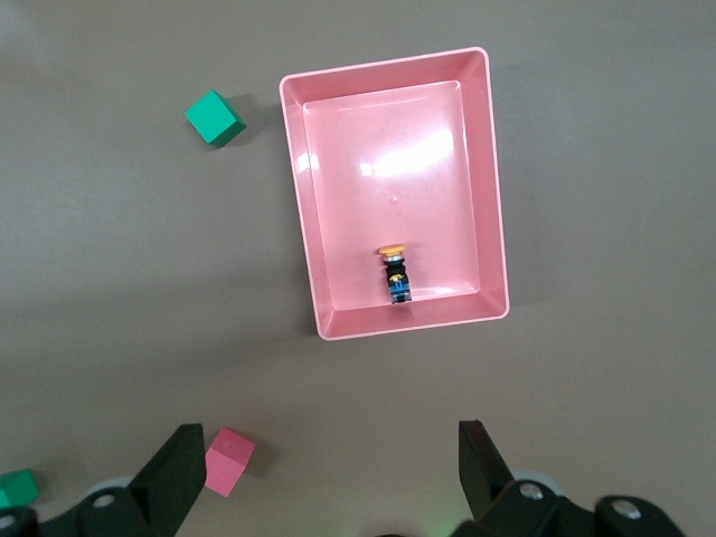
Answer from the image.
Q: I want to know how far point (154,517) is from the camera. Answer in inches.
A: 4.5 inches.
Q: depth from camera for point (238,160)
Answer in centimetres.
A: 60.5 centimetres.
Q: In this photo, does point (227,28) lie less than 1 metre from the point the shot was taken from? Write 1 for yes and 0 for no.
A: 1
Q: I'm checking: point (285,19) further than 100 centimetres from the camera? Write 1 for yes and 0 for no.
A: 0
